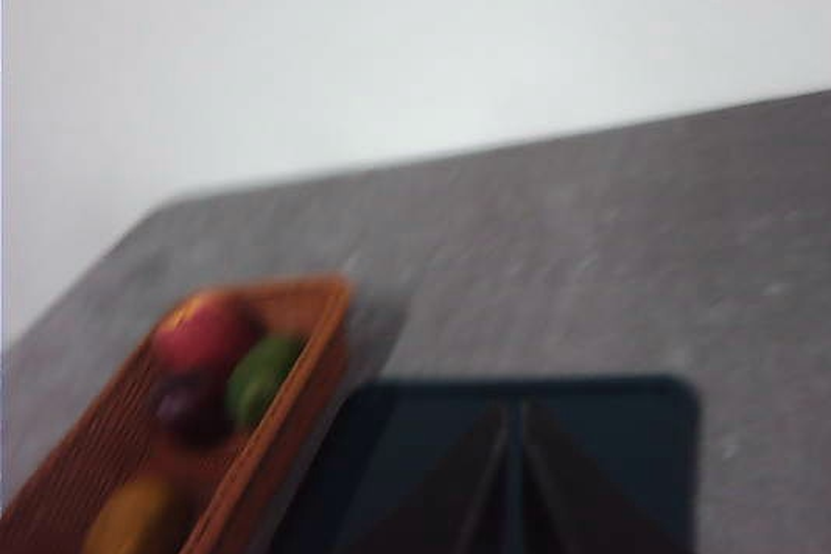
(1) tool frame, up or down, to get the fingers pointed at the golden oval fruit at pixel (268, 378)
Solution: It's down in the gripper's frame.
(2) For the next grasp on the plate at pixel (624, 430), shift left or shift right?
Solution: Right, no doubt.
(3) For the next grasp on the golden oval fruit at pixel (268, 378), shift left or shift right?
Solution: Left, no doubt.
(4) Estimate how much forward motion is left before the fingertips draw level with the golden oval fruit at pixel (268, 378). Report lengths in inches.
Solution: Approx. 13.6 inches.
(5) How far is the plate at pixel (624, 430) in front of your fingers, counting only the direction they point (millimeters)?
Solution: Looks like 271 millimeters.
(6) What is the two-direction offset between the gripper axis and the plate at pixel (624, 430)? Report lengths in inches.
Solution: Move the gripper 2.8 inches right and 7.6 inches down.
